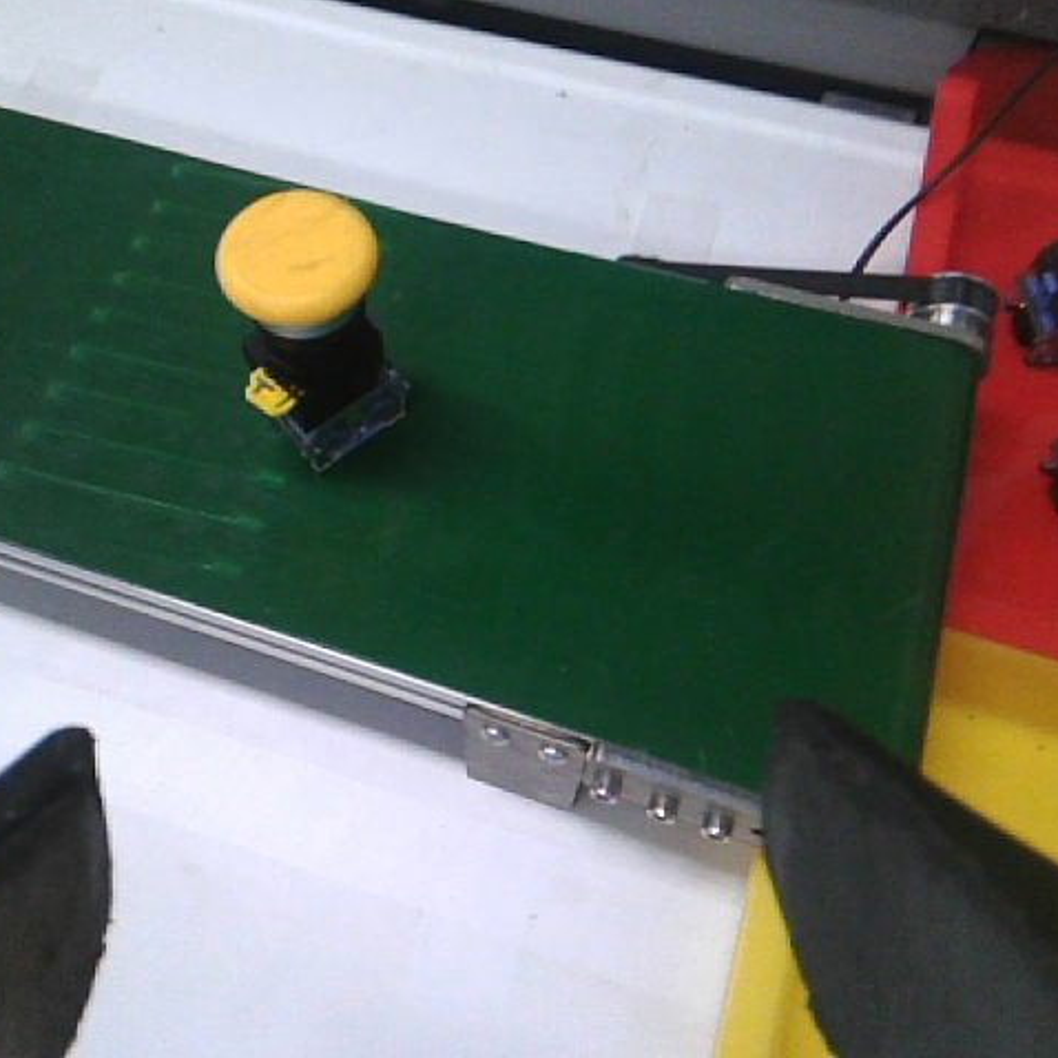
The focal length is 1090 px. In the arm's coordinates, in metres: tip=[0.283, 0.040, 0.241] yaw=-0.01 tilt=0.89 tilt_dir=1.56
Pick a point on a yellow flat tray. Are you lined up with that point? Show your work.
Yellow flat tray: pixel (961, 769)
Going straight down, the gripper lands at: (458, 1020)
Offset right in the picture ≈ 0.155 m
Offset up in the picture ≈ 0.067 m
Picture right, in the arm's axes = (cos(yaw), sin(yaw)) = (cos(-0.01), sin(-0.01)) = (1.000, -0.010)
Picture up, in the arm's axes = (-sin(yaw), cos(yaw)) = (0.010, 1.000)
Move = offset right × picture right + offset up × picture up = 0.155 × (1.000, -0.010) + 0.067 × (0.010, 1.000) = (0.156, 0.065) m
New position = tip + move = (0.283, 0.040) + (0.156, 0.065) = (0.439, 0.105) m
Length of the move = √(0.156² + 0.065²) = 0.169 m
Lined up (within 0.02 m)? 0.169 ≥ 0.02, so no
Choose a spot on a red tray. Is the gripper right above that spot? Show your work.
Red tray: pixel (1032, 437)
Going straight down, the gripper lands at: (458, 1020)
Offset right in the picture ≈ 0.205 m
Offset up in the picture ≈ 0.179 m
Picture right, in the arm's axes = (cos(yaw), sin(yaw)) = (cos(-0.01), sin(-0.01)) = (1.000, -0.010)
Picture up, in the arm's axes = (-sin(yaw), cos(yaw)) = (0.010, 1.000)
Move = offset right × picture right + offset up × picture up = 0.205 × (1.000, -0.010) + 0.179 × (0.010, 1.000) = (0.207, 0.177) m
New position = tip + move = (0.283, 0.040) + (0.207, 0.177) = (0.490, 0.217) m
Length of the move = √(0.207² + 0.177²) = 0.272 m
Lined up (within 0.02 m)? 0.272 ≥ 0.02, so no
